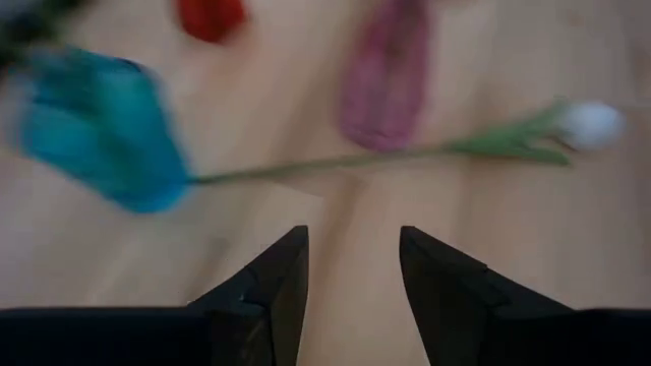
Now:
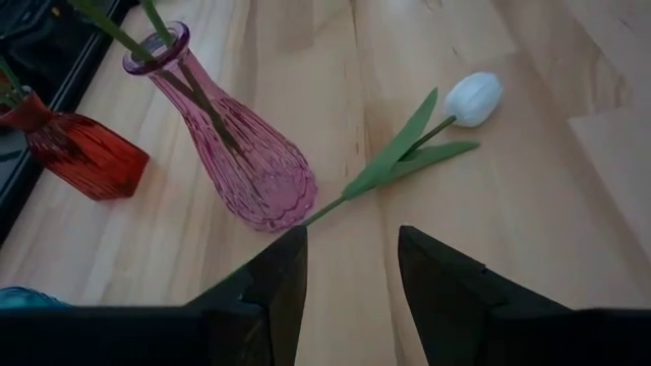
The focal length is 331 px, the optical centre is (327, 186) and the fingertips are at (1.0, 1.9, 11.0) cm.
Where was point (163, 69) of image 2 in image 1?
out of view
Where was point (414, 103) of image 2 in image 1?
[533, 102]
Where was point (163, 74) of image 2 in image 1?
out of view
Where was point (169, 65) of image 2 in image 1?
out of view
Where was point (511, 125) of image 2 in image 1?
[607, 163]
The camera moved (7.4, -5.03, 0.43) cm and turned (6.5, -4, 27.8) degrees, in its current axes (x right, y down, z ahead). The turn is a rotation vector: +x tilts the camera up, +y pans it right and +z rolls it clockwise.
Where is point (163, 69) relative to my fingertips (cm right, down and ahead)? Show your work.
Match in image 1: out of view, so can't triangulate
Depth by eye ≈ 15.7 cm
Right of the camera = (x - centre x) * depth / focal length = (163 - 327) * 15.7 / 331 = -7.8 cm
Down from the camera = (y - centre y) * depth / focal length = (69 - 186) * 15.7 / 331 = -5.5 cm
From the fingertips = (right, down, depth) - fingertips = (-7.8, -5.5, 15.7) - (1.0, 1.9, 11.0) = (-8.8, -7.4, 4.7) cm
Between the fingers? no
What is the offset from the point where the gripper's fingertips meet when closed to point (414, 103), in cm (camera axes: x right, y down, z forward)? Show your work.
Match in image 1: (533, 102)
Lens distortion: small
Without the rotation = (533, 102) rotated by (-6.5, 4, -27.8) degrees = (501, 46)
Disparity in x = 501 - 414 = 87 px
Pixels from centre = 501 - 327 = 174 px
Depth = (focal length * move right - pixels from centre * move ahead) / disparity = (331 * 7.4 - 174 * 0.43) / 87 = (2449.4 - 74.82) / 87 = 2374.58 / 87 = 27.3 cm
Right of the camera = (x - centre x) * depth / focal length = (414 - 327) * 27.3 / 331 = 7.2 cm
Down from the camera = (y - centre y) * depth / focal length = (103 - 186) * 27.3 / 331 = -6.8 cm
From the fingertips = (right, down, depth) - fingertips = (7.2, -6.8, 27.3) - (1.0, 1.9, 11.0) = (6.2, -8.7, 16.3) cm
Between the fingers? no
